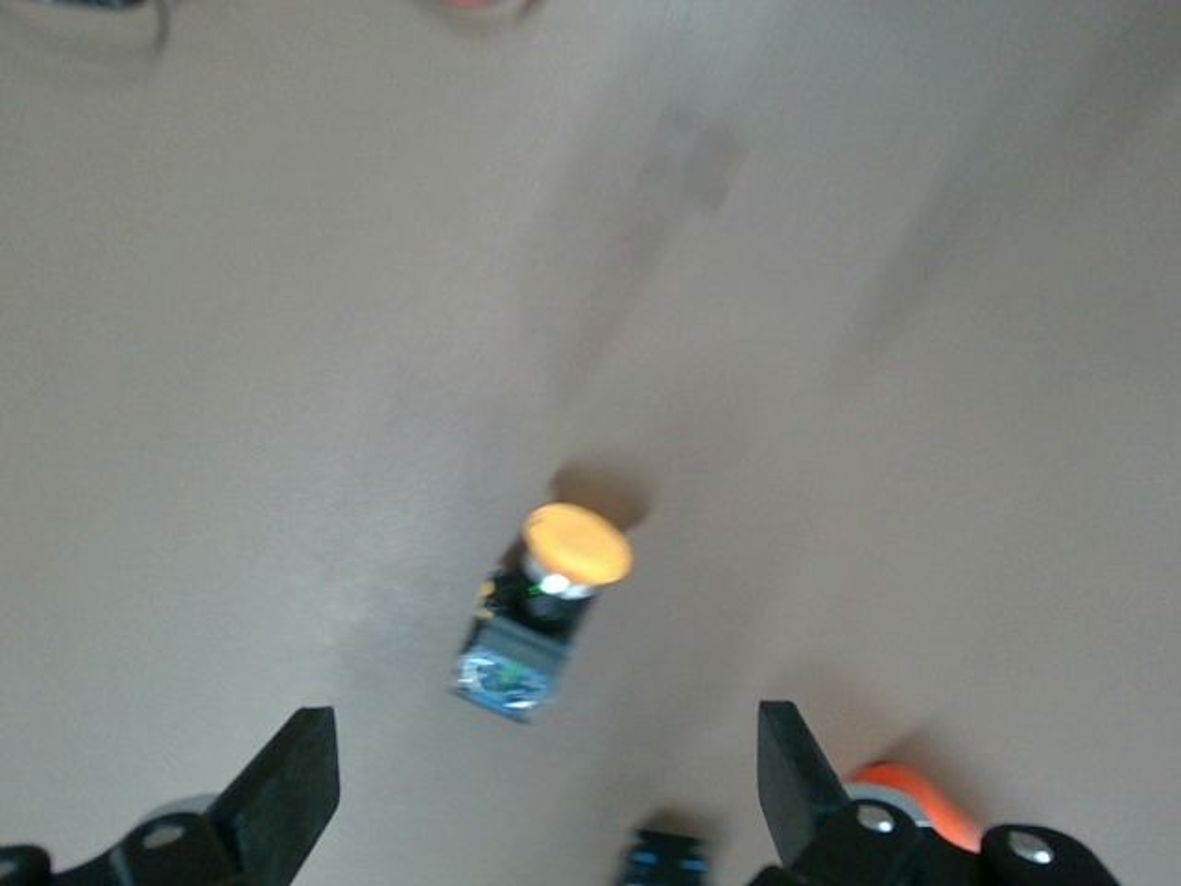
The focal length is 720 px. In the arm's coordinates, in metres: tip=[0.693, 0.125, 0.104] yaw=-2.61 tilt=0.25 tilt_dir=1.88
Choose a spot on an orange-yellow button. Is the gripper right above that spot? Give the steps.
Orange-yellow button: pixel (572, 539)
Going straight down, the gripper lands at: (578, 556)
Error right in the picture ≈ -0.003 m
Error up in the picture ≈ 0.003 m
Picture right, in the arm's axes = (cos(yaw), sin(yaw)) = (cos(-2.61), sin(-2.61)) = (-0.862, -0.507)
Picture up, in the arm's axes = (-sin(yaw), cos(yaw)) = (0.507, -0.862)
Move = error right × picture right + error up × picture up = -0.003 × (-0.862, -0.507) + 0.003 × (0.507, -0.862) = (0.004, -0.001) m
Target = tip + move = (0.693, 0.125) + (0.004, -0.001) = (0.697, 0.124) m
Length of the move = √(0.004² + (-0.001)²) = 0.004 m
Lined up (within 0.02 m)? 0.004 < 0.02, so yes
